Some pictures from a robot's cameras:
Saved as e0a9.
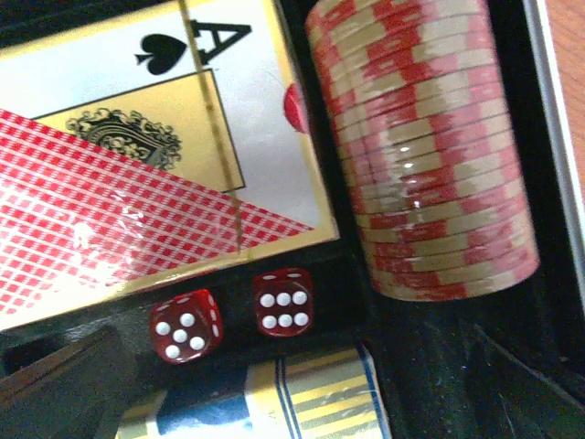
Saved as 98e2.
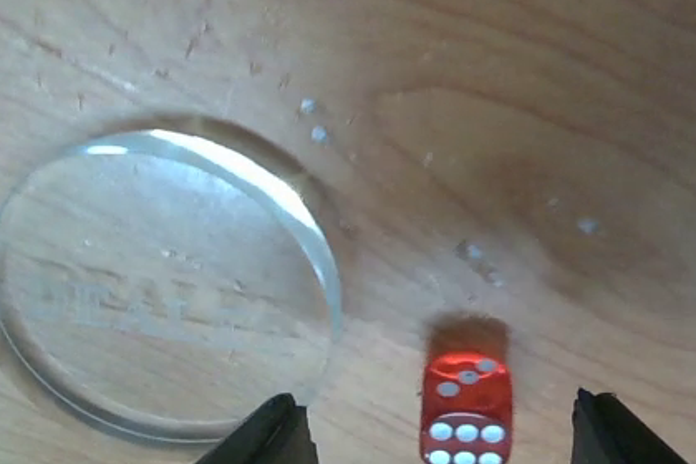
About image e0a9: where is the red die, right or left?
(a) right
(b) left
b

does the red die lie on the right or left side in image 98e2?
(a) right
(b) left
a

